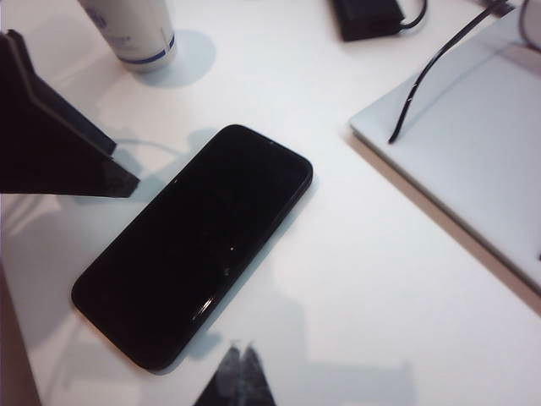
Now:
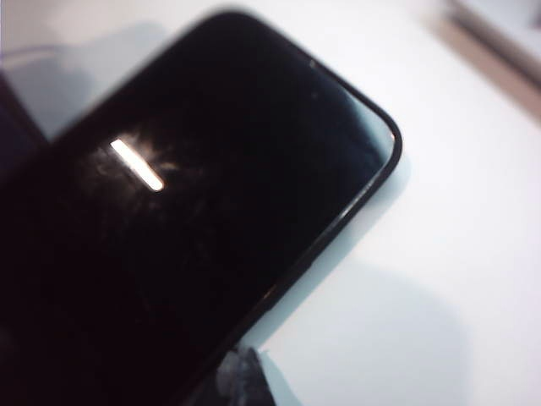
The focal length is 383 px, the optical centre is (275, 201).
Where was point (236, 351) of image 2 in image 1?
on the gripper
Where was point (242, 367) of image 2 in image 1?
on the gripper
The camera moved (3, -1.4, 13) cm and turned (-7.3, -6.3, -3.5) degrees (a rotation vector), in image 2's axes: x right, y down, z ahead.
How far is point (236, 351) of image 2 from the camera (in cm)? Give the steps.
Match in image 1: it moves with the camera, so can't triangulate
Depth by eye ≈ 10.0 cm
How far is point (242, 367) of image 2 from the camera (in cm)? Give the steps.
Match in image 1: it moves with the camera, so can't triangulate
Depth by eye ≈ 8.7 cm
